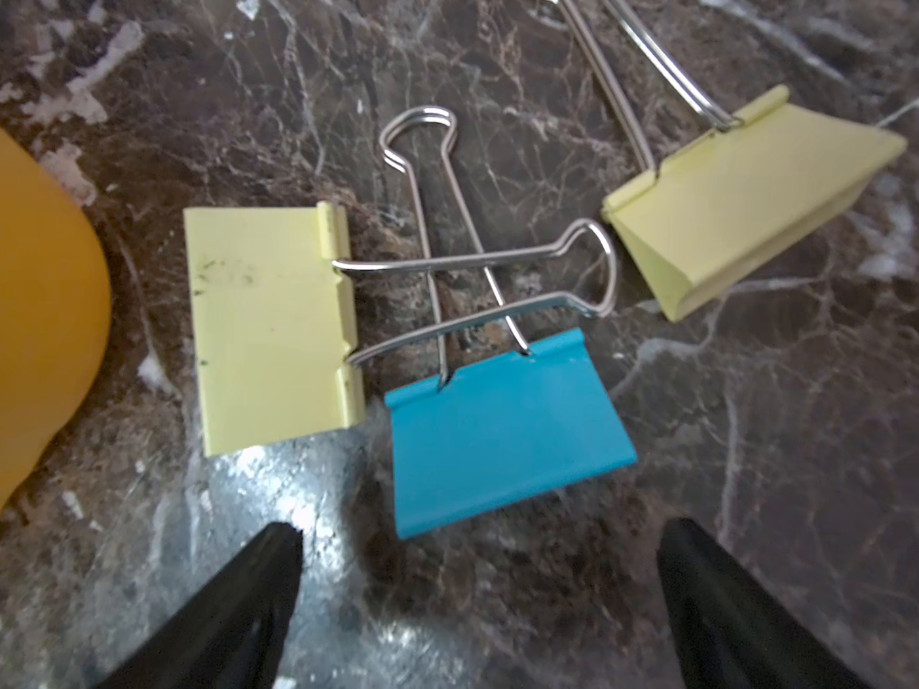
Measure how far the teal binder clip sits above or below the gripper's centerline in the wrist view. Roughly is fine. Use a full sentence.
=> The gripper's vertical error to the teal binder clip, expressed in its own frame, is 2 centimeters up.
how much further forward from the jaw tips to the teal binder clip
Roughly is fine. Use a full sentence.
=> The approach-axis offset between the TCP and the teal binder clip is 1 centimeter.
